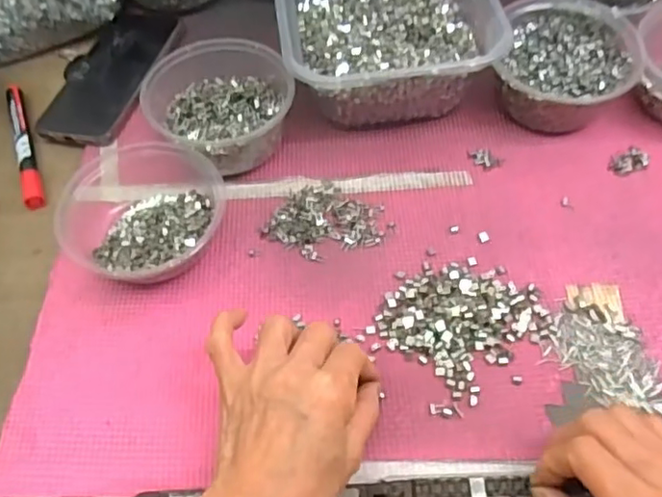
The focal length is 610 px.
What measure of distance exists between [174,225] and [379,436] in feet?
0.664

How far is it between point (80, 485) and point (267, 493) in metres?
0.137

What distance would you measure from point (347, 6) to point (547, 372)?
13.73 inches

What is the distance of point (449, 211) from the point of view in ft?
1.509

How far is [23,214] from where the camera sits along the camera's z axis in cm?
48.6

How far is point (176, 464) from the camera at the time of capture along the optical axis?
0.368m

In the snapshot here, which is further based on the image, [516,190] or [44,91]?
[44,91]

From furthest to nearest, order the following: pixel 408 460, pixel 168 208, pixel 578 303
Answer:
pixel 168 208
pixel 578 303
pixel 408 460

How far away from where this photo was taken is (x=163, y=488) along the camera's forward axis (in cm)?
35.7

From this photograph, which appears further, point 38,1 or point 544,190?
point 38,1

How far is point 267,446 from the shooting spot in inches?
11.91

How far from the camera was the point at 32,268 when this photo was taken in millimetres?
466

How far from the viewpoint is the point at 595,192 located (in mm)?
465

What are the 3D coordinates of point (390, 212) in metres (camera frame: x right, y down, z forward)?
(0.045, -0.027, 0.463)

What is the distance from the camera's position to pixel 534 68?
0.477m

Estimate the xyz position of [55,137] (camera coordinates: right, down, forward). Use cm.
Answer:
(-23.6, -9.5, 52.1)

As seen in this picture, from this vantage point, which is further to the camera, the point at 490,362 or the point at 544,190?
the point at 544,190

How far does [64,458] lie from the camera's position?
36.9 cm

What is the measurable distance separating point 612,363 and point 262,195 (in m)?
0.275

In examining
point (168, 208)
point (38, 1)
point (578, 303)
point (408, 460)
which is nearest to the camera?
point (408, 460)

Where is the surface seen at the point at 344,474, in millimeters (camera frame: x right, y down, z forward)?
(7, 118, 318)

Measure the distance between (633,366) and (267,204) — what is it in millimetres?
278

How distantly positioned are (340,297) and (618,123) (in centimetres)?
27.7
